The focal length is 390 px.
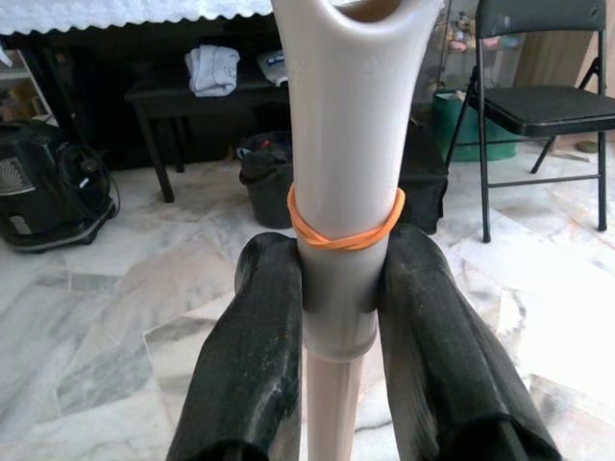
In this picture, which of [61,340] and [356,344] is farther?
[61,340]

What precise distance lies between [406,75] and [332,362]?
77 millimetres

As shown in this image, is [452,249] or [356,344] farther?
[452,249]

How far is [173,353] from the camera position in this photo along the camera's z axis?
3.258 ft

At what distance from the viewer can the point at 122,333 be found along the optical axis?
1.050 meters

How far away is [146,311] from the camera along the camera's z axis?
111.0 centimetres

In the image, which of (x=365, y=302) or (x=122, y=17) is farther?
(x=122, y=17)

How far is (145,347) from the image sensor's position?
1.013m

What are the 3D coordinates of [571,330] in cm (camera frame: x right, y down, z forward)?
(66.7, 26.1, 100.3)

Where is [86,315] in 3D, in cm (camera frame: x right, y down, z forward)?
(-63.6, 24.4, 110.6)

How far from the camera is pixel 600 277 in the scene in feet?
3.776

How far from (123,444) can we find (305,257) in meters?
0.951

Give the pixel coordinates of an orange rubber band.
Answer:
(345, 243)

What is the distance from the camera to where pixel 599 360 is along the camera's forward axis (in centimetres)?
93.6

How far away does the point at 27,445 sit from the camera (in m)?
0.827

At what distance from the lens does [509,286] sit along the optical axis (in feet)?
3.722

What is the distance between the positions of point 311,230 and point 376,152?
20 mm
